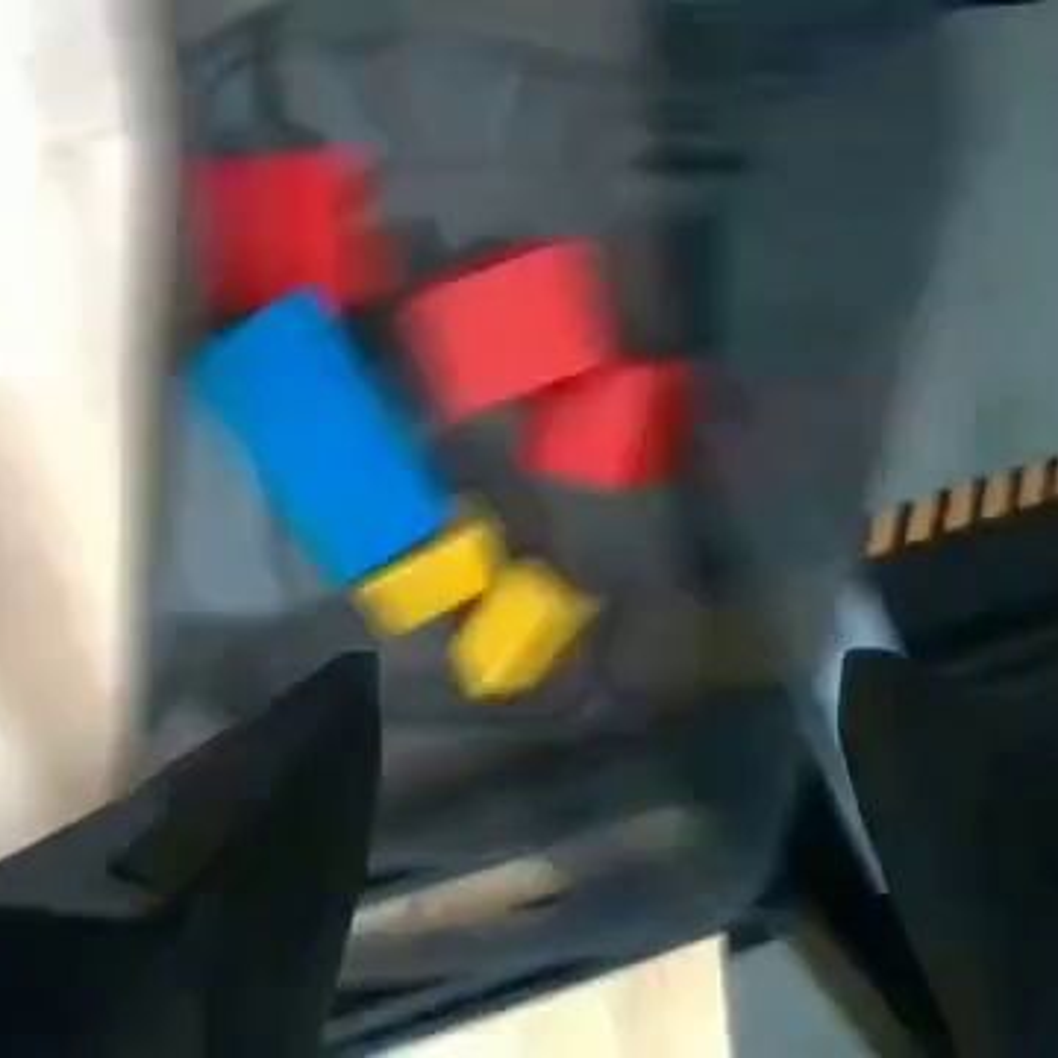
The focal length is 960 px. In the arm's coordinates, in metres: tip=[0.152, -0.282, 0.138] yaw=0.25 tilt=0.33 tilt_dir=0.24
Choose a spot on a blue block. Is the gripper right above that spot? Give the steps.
Blue block: pixel (280, 380)
Spot straight below the gripper: (380, 441)
Gap right in the image ≈ -0.021 m
Gap up in the image ≈ 0.016 m
Image right, in the arm's axes = (cos(yaw), sin(yaw)) = (cos(0.25), sin(0.25)) = (0.969, 0.247)
Image up, in the arm's axes = (-sin(yaw), cos(yaw)) = (-0.247, 0.969)
Move = gap right × image right + gap up × image up = -0.021 × (0.969, 0.247) + 0.016 × (-0.247, 0.969) = (-0.024, 0.010) m
New position = tip + move = (0.152, -0.282) + (-0.024, 0.010) = (0.128, -0.272) m
Distance to move = √((-0.024)² + 0.010²) = 0.026 m
Lined up (within 0.02 m)? 0.026 ≥ 0.02, so no
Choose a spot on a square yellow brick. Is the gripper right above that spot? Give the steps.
Square yellow brick: pixel (536, 612)
Spot straight below the gripper: (380, 441)
Gap right in the image ≈ 0.040 m
Gap up in the image ≈ -0.050 m
Image right, in the arm's axes = (cos(yaw), sin(yaw)) = (cos(0.25), sin(0.25)) = (0.969, 0.247)
Image up, in the arm's axes = (-sin(yaw), cos(yaw)) = (-0.247, 0.969)
Move = gap right × image right + gap up × image up = 0.040 × (0.969, 0.247) + (-0.050) × (-0.247, 0.969) = (0.051, -0.039) m
New position = tip + move = (0.152, -0.282) + (0.051, -0.039) = (0.203, -0.321) m
Distance to move = √(0.051² + (-0.039)²) = 0.064 m
Lined up (within 0.02 m)? 0.064 ≥ 0.02, so no
